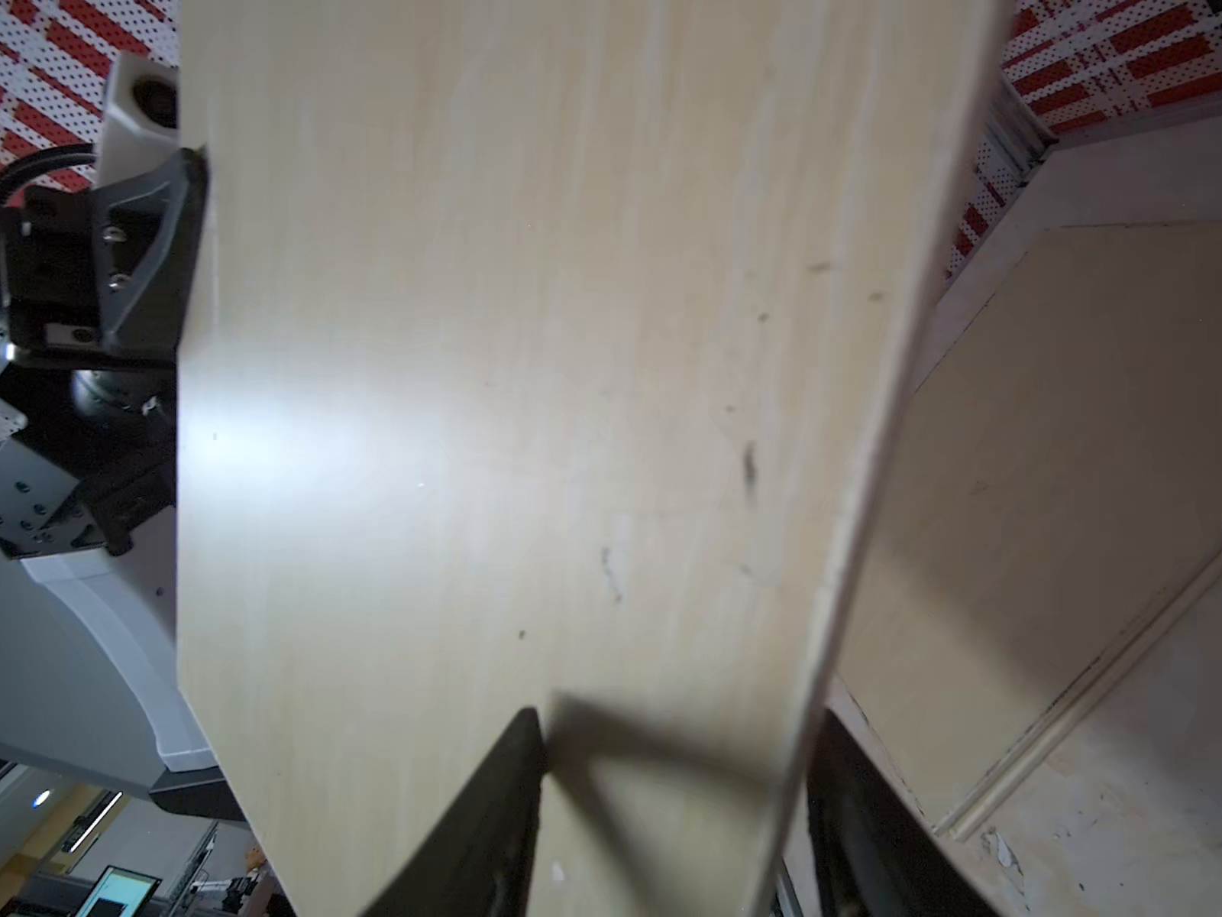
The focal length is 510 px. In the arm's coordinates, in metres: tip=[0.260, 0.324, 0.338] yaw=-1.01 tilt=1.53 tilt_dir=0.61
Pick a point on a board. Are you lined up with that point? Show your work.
Board: pixel (521, 358)
Spot straight below the gripper: (667, 744)
Error right in the picture ≈ 0.028 m, after correcting for the viewing angle (in raw pixels, the point is left of the landing spot)
Error up in the picture ≈ 0.031 m
Picture right, in the arm's axes = (cos(yaw), sin(yaw)) = (cos(-1.01), sin(-1.01)) = (0.532, -0.847)
Picture up, in the arm's axes = (-sin(yaw), cos(yaw)) = (0.847, 0.532)
Move = error right × picture right + error up × picture up = 0.028 × (0.532, -0.847) + 0.031 × (0.847, 0.532) = (0.041, -0.007) m
Goal = tip + move = (0.260, 0.324) + (0.041, -0.007) = (0.301, 0.317) m
Distance to move = √(0.041² + (-0.007)²) = 0.042 m
Lined up (within 0.02 m)? 0.042 ≥ 0.02, so no
